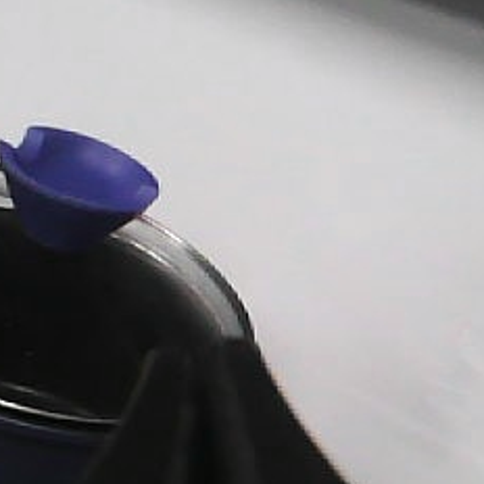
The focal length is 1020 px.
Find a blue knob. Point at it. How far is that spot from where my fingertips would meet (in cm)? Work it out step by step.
Where the fingertips would meet: pixel (218, 418), depth ≈ 11.7 cm
Blue knob: pixel (76, 188), depth ≈ 39.1 cm
Forward = object depth - fingertip depth = 39.1 - 11.7 = 27.4 cm
Right of the fingertips ≈ -5.3 cm
Down from the fingertips ≈ -1.4 cm
Distance = √(forward² + right² + down²) = √(27.4² + (-5.3)² + (-1.4)²) = 27.9 cm
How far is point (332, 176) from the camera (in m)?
0.603
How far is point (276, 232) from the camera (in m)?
0.623
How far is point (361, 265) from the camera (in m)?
0.601
